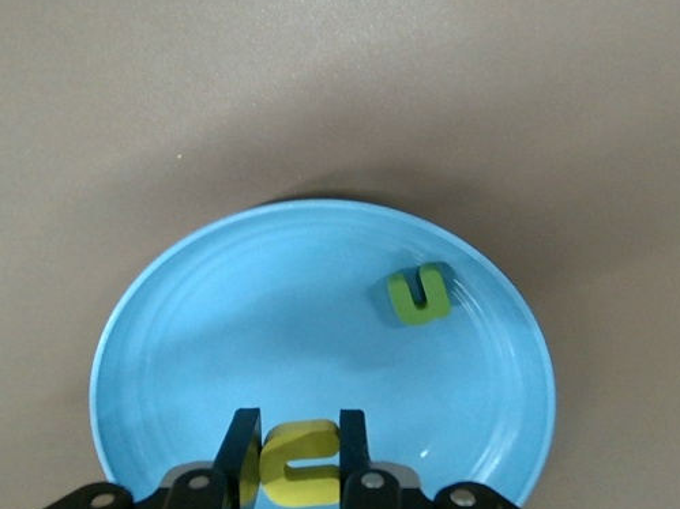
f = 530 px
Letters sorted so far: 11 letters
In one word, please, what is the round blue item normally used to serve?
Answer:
Food
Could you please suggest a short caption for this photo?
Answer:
Toy letters and a gripper
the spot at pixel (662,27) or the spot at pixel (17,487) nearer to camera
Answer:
The spot at pixel (662,27) is nearer the lens.
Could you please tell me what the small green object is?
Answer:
It is a toy letter shaped like a U.
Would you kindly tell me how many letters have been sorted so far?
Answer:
So far, 11 letters have been sorted.
